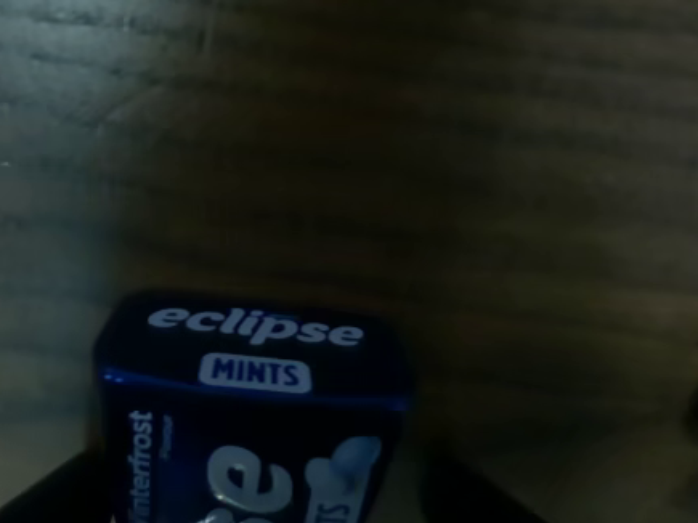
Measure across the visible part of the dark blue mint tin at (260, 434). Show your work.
Physical size ≈ 3.7 cm
Endpoints: (106, 434), (400, 434)
Size in pixels = 400 - 106 = 294 px
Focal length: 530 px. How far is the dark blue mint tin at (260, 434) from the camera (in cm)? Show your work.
Distance = focal length * physical size / size in pixels = 530 * 3.7 / 294 = 6.7 cm
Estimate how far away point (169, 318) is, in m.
0.073
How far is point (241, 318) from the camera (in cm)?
7.4
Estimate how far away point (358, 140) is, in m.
0.068
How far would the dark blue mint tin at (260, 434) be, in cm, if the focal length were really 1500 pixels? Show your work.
Distance = focal length * physical size / size in pixels = 1500 * 3.7 / 294 = 18.9 cm
